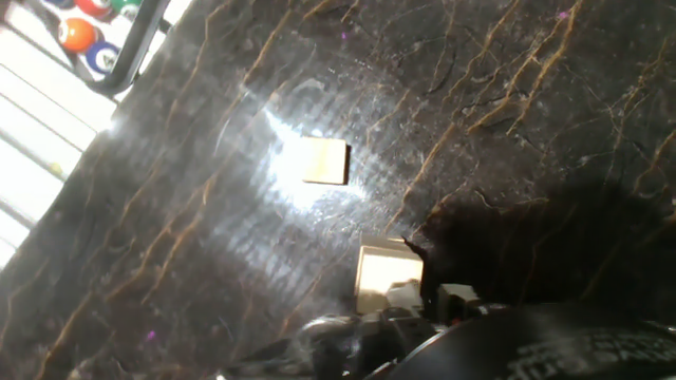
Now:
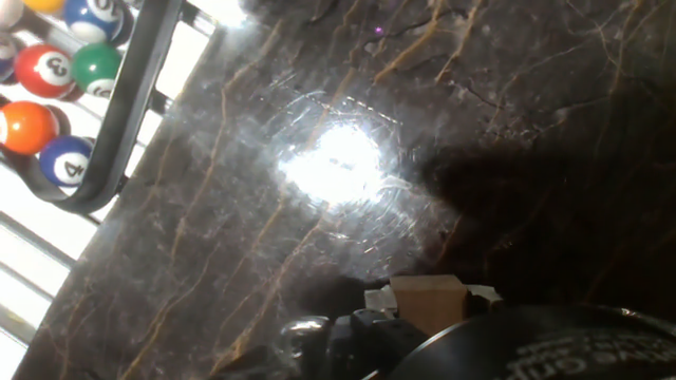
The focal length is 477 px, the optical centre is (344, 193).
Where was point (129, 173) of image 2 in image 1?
[141, 71]
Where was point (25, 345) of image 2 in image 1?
[63, 182]
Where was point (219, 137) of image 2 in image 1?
[202, 49]
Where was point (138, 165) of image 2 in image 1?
[148, 66]
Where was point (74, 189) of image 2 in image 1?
[103, 76]
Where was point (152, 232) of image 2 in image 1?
[154, 108]
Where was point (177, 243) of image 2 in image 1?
[171, 115]
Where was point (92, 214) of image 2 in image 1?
[114, 96]
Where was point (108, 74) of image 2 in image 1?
[134, 2]
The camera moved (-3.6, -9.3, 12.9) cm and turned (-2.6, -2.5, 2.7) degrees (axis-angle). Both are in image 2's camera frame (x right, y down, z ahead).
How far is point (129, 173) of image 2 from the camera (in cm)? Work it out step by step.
Same point in image 1: (141, 71)
Lens distortion: small
With the camera's turn undone = (141, 71) rotated by (2.6, 2.5, -2.7) degrees = (157, 59)
Shift in y = 59 - 173 = -114 px
Pixels from centre = 59 - 193 = -134 px
Depth = (focal length * move down - pixels from centre * move ahead) / shift = (477 * (-9.3) - (-134) * 12.9) / (-114) = (-4436.1 - (-1728.6)) / (-114) = -2707.5 / (-114) = 23.8 cm
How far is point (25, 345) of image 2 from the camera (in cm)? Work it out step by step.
Same point in image 1: (63, 182)
Lens distortion: small
With the camera's turn undone = (63, 182) rotated by (2.6, 2.5, -2.7) degrees = (89, 173)
Shift in y = 173 - 345 = -172 px
Pixels from centre = 173 - 193 = -20 px
Depth = (focal length * move down - pixels from centre * move ahead) / shift = (477 * (-9.3) - (-20) * 12.9) / (-172) = (-4436.1 - (-258)) / (-172) = -4178.1 / (-172) = 24.3 cm
